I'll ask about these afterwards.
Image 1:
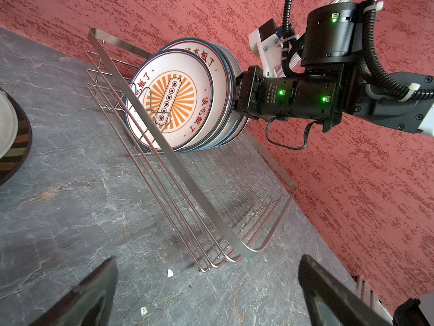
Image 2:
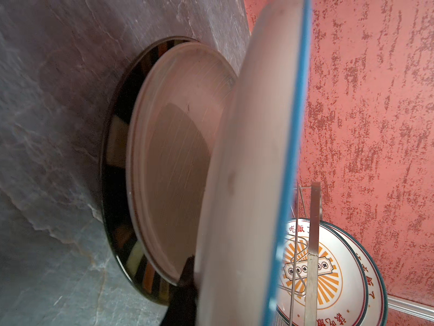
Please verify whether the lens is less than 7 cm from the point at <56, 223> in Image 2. No
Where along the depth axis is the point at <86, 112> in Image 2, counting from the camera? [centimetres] 10.8 cm
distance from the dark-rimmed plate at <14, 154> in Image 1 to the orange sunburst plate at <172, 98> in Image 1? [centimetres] 22.5 cm
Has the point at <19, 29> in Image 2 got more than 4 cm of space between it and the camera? Yes
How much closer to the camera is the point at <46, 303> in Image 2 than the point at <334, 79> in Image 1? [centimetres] 14.7 cm
